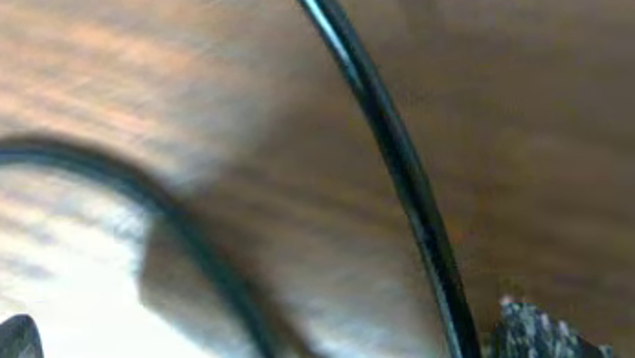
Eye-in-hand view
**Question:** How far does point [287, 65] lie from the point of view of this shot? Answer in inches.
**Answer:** It's about 4.0 inches away.

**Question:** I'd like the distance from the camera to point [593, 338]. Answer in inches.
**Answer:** Depth: 3.9 inches.

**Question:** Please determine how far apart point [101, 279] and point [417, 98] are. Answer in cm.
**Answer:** Best guess: 6.8 centimetres.

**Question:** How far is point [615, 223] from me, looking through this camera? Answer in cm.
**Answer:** Its depth is about 9.5 centimetres.

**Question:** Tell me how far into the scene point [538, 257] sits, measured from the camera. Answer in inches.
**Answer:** I'd say 3.8 inches.

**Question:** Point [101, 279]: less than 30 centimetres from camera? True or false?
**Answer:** True.

